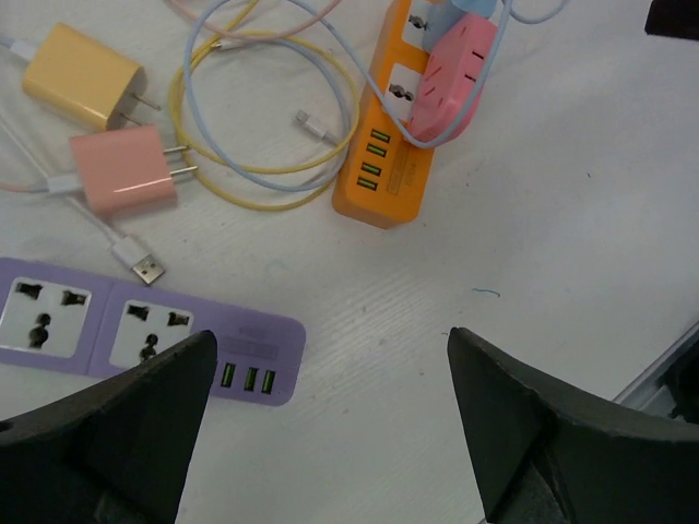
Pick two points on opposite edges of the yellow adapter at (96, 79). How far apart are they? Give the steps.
Actual size ≈ 4.1 cm
Edges: (75, 119), (113, 50)
Apparent size = sqrt((113 - 75)^2 + (119 - 50)^2) = 79 px
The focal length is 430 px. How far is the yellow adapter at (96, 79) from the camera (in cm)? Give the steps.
Distance = focal length * actual size / apparent size = 430 * 4.1 / 79 = 22.3 cm
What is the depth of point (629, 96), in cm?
35.6
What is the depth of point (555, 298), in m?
0.324
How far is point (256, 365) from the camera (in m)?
0.228
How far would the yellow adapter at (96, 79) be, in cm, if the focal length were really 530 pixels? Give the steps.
Distance = focal length * actual size / apparent size = 530 * 4.1 / 79 = 27.5 cm
